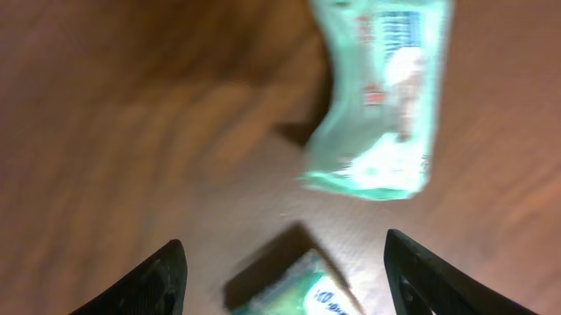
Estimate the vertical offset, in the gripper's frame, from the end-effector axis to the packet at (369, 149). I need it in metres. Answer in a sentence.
Moving 0.015 m up aligns it.

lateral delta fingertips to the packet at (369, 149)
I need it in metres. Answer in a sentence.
It comes to 0.046 m right.

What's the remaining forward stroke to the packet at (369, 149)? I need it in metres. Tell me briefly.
Around 0.060 m to go.

